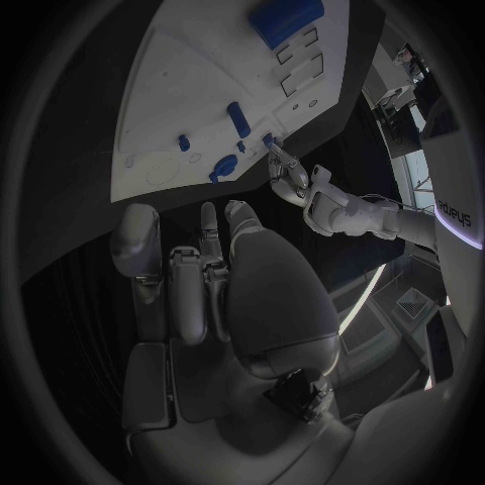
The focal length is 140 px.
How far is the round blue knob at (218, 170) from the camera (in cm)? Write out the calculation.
True size ≈ 7.2 cm
Opposite edges: (209, 176), (236, 160)
Apparent size = √((236 − 209)² + (176 − 160)²) = 31 px
Distance from the camera = focal length × true size / apparent size = 140 × 7.2 / 31 = 32.5 cm
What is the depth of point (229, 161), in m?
0.288
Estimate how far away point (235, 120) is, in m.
0.142
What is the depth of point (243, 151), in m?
0.268
